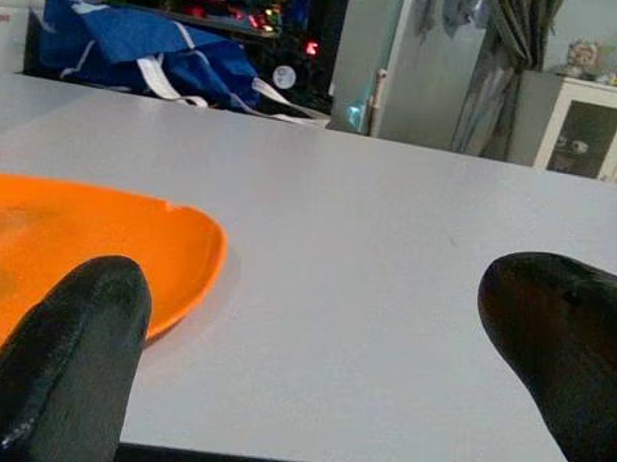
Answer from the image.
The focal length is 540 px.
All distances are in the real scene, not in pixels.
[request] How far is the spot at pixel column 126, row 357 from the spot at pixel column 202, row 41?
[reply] 0.932m
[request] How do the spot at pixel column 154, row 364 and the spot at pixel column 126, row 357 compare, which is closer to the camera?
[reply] the spot at pixel column 126, row 357
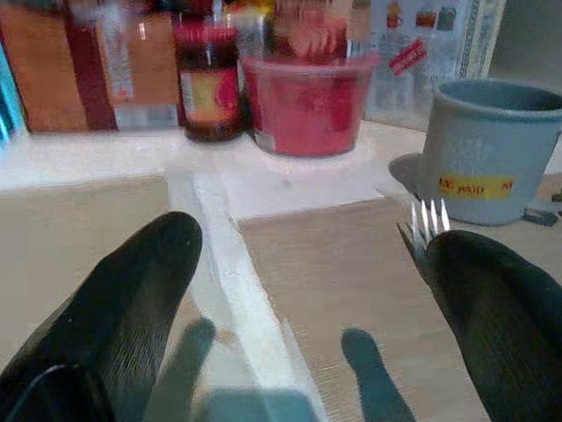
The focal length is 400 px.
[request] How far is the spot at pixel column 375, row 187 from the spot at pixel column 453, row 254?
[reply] 0.228m
